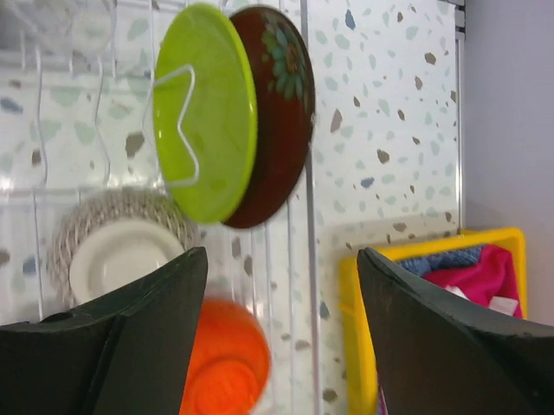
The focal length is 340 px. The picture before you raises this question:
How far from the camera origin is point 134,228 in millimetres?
227

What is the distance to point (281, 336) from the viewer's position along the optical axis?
36.0 centimetres

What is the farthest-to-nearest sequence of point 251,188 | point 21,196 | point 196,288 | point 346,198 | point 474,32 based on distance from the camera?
point 474,32 > point 346,198 > point 21,196 > point 251,188 > point 196,288

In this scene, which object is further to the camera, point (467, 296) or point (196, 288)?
point (467, 296)

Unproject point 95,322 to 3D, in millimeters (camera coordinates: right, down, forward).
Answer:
(-37, 22, 66)

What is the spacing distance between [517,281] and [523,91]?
0.241 m

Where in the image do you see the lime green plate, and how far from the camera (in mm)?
[208,113], 221 mm

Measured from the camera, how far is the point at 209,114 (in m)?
0.220

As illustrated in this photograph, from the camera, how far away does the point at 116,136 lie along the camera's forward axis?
0.293 meters

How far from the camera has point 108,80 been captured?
0.289 metres

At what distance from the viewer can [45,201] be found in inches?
10.77

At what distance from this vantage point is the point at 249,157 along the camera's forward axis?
0.196m

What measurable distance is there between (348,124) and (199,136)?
0.206 metres

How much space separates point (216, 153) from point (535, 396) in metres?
0.200

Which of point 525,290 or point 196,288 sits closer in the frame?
point 196,288

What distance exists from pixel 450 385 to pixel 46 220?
1.013 ft

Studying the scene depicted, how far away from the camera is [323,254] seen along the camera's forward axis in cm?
37.7

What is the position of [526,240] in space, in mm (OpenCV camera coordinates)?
(309, 36, 429)
